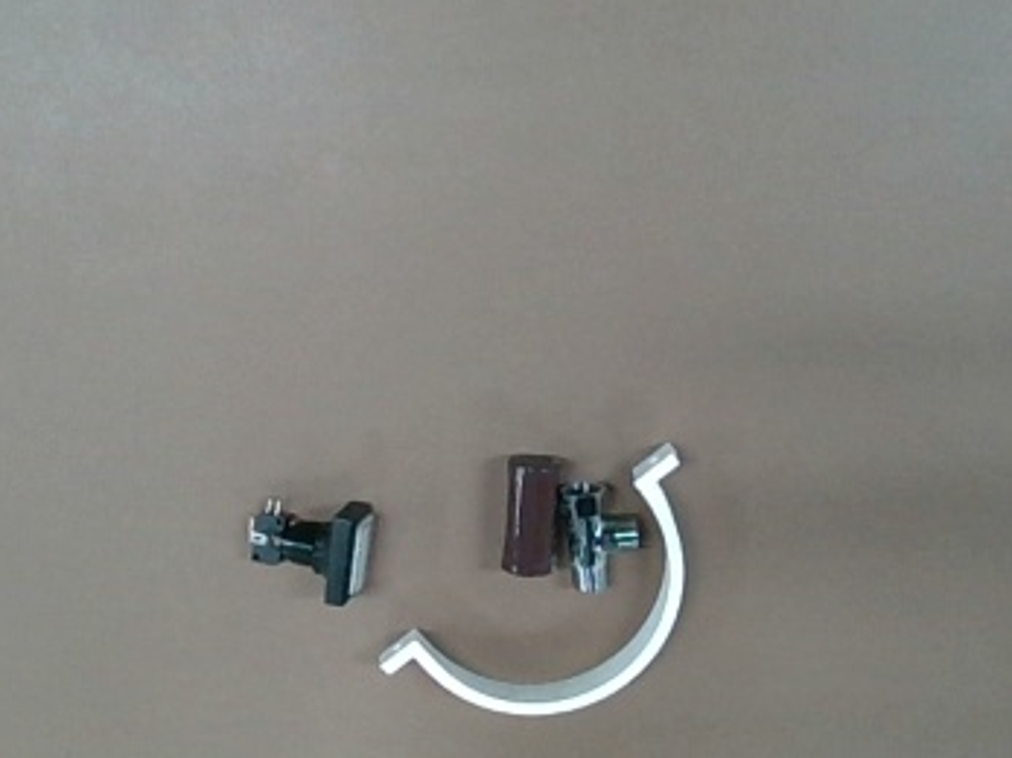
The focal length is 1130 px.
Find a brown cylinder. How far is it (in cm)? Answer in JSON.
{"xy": [529, 546], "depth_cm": 59.7}
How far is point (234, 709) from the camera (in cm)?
65.1
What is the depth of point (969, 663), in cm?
63.3
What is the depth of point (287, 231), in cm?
59.1
